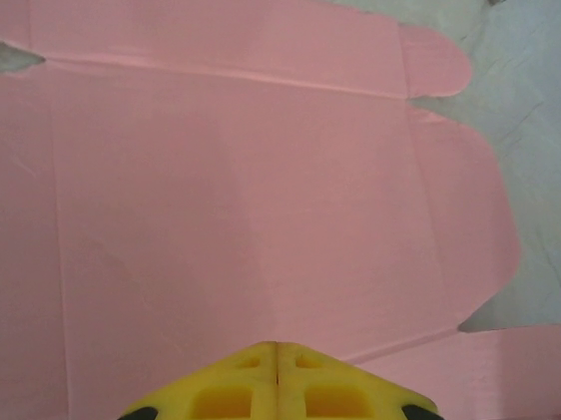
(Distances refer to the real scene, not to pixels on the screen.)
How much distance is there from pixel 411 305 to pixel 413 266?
1.6 cm

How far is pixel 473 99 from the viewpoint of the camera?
20.5 centimetres

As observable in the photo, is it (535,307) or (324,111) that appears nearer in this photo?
(324,111)

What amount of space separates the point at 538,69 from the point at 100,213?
267mm

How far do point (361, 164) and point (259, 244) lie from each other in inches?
2.27

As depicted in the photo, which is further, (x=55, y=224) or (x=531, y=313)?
(x=531, y=313)

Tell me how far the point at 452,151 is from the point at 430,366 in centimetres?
9.9

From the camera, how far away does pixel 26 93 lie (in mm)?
106

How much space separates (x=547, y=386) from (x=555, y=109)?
0.538 feet

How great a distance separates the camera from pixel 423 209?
0.170 m

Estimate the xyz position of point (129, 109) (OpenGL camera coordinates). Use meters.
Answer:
(-0.046, 0.031, -0.118)

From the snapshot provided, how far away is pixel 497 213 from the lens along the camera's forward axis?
195 mm

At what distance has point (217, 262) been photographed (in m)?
0.121

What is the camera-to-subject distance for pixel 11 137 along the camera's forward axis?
102mm

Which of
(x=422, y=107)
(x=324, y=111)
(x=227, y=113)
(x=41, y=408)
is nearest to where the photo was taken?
(x=41, y=408)

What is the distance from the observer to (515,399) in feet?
0.569

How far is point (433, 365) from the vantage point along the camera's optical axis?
15.5 centimetres

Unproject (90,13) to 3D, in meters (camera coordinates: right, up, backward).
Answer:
(-0.058, 0.060, -0.119)

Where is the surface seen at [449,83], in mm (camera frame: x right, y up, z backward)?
(85, 64, -198)

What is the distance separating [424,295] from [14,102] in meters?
0.156

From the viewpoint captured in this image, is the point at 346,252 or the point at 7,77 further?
the point at 346,252

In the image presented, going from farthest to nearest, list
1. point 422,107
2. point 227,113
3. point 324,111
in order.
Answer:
point 422,107 > point 324,111 > point 227,113

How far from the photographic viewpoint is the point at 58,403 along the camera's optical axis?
9.4 centimetres
